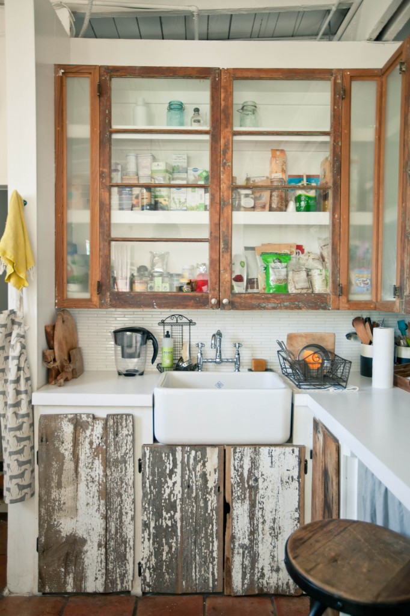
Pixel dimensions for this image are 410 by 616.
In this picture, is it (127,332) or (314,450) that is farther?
(127,332)

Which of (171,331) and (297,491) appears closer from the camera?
(297,491)

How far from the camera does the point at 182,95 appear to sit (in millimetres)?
2320

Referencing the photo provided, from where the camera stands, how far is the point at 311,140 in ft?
7.61

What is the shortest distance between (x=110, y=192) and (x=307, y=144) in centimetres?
111

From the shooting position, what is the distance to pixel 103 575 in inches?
79.1

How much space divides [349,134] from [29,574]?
274 centimetres

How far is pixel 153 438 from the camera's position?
2.02 metres

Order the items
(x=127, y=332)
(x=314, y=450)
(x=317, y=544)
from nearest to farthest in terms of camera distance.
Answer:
1. (x=317, y=544)
2. (x=314, y=450)
3. (x=127, y=332)

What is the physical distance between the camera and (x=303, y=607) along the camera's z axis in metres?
1.95

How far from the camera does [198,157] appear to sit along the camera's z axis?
7.64 feet

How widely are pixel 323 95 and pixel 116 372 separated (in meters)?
1.93

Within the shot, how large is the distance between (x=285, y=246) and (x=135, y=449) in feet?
4.35

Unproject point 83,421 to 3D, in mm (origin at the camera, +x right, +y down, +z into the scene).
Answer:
(-574, 537, 2004)

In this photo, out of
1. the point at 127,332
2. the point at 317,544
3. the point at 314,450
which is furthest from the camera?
the point at 127,332

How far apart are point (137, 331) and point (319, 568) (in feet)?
5.25

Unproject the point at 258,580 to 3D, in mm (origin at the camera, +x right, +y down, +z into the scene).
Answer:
(250, 1277, 1994)

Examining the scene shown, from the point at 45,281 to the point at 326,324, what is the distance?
1626 millimetres

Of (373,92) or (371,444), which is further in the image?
(373,92)

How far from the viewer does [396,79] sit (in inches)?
82.3

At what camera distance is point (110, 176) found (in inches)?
89.0

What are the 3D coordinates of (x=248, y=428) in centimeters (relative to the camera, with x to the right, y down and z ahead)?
(20, 55, 195)

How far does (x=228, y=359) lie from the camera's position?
251cm
